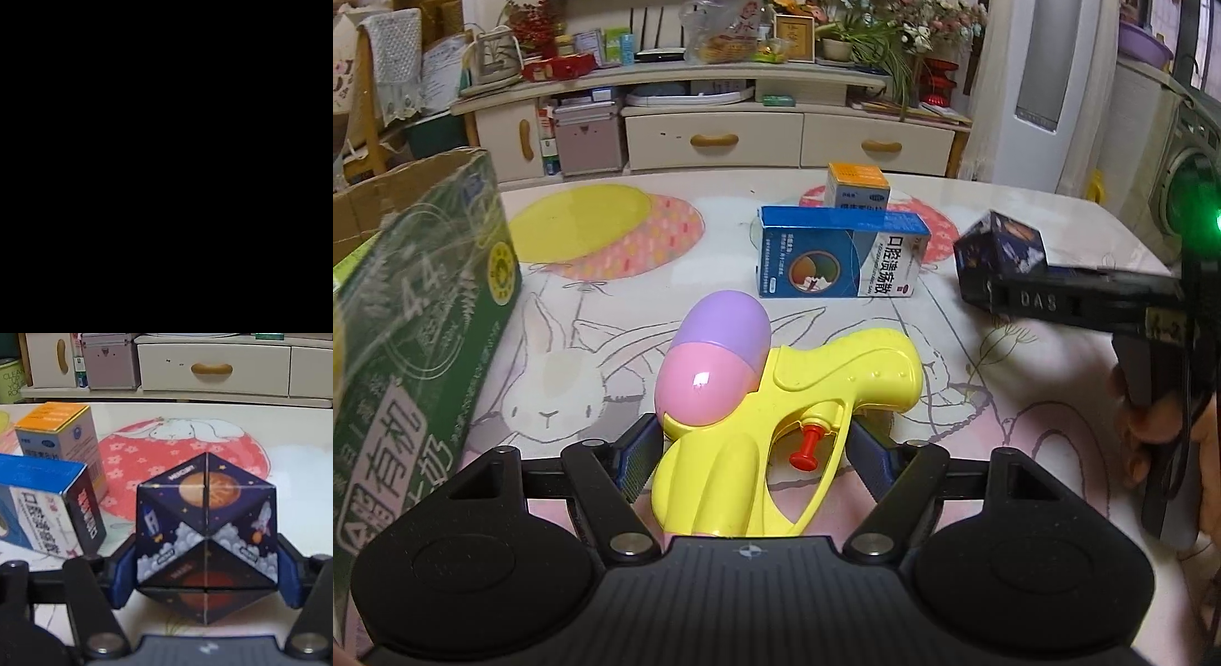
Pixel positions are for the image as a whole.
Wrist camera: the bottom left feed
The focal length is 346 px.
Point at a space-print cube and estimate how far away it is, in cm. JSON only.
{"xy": [206, 543], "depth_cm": 10.5}
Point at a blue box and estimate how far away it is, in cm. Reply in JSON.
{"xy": [25, 501], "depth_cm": 15.0}
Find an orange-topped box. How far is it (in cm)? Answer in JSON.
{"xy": [62, 437], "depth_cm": 16.5}
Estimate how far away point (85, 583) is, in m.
0.078
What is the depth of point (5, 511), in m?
0.160
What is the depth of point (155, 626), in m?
0.134
